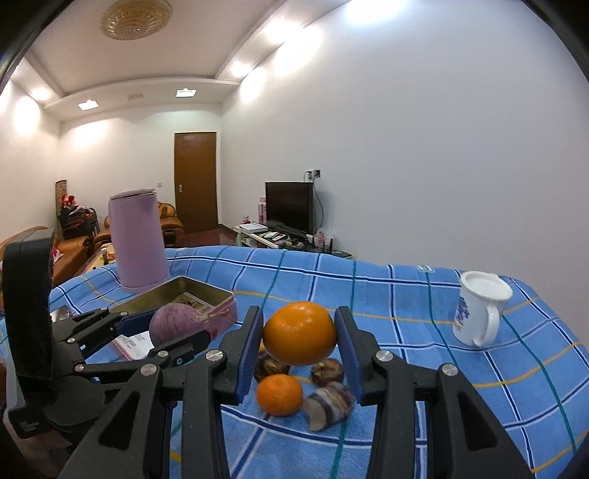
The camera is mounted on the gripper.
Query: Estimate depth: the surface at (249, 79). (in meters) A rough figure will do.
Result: Looks like 2.70 meters.
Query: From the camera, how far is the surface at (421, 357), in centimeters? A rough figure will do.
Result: 25 centimeters, roughly.
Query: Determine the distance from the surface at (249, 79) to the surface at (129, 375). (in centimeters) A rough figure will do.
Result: About 388 centimeters.
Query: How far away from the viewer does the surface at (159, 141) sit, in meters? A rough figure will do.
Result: About 3.35 meters from the camera.
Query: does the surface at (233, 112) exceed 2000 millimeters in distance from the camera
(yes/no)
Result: yes
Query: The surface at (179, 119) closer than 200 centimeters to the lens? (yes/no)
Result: no
